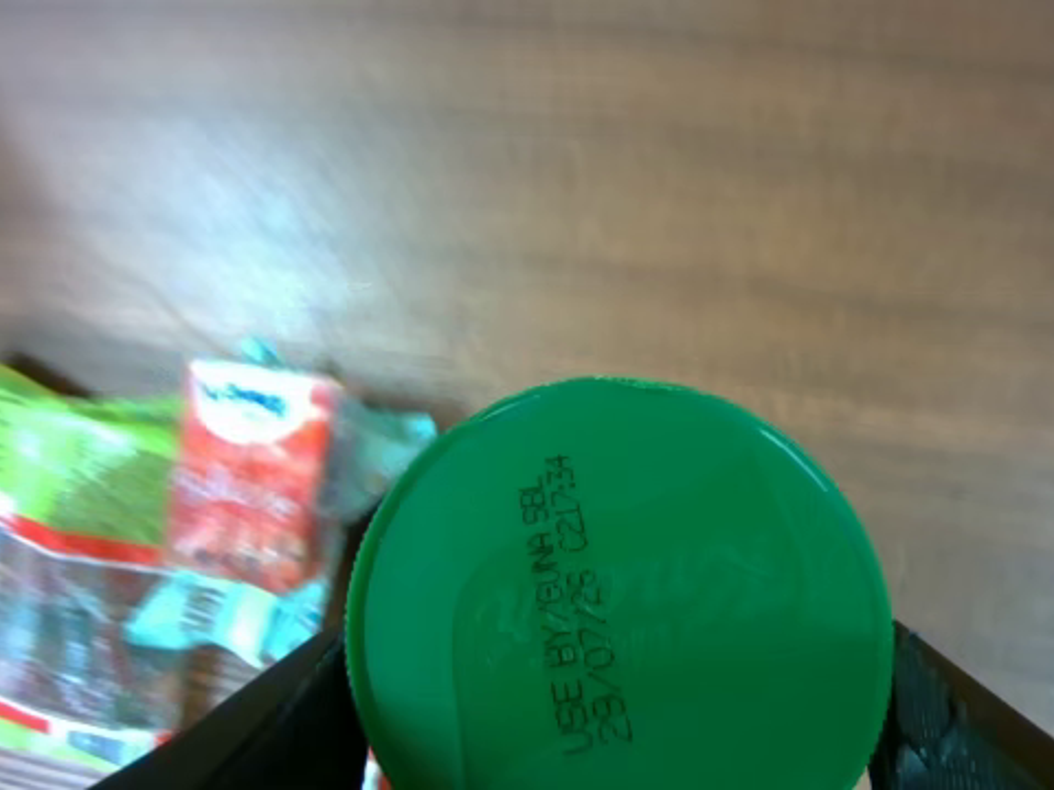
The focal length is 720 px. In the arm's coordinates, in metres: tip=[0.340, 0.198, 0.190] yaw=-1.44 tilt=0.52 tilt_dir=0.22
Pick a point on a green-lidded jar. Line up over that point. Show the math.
Green-lidded jar: pixel (620, 615)
Spot straight below the gripper: (619, 654)
Gap right in the picture ≈ 0.001 m
Gap up in the picture ≈ 0.009 m
Picture right, in the arm's axes = (cos(yaw), sin(yaw)) = (cos(-1.44), sin(-1.44)) = (0.130, -0.991)
Picture up, in the arm's axes = (-sin(yaw), cos(yaw)) = (0.991, 0.130)
Move = gap right × picture right + gap up × picture up = 0.001 × (0.130, -0.991) + 0.009 × (0.991, 0.130) = (0.009, 0.000) m
New position = tip + move = (0.340, 0.198) + (0.009, 0.000) = (0.349, 0.198) m
Length of the move = √(0.009² + 0.000²) = 0.009 m
Lined up to begin with (within 0.02 m)? 0.009 < 0.02, so yes
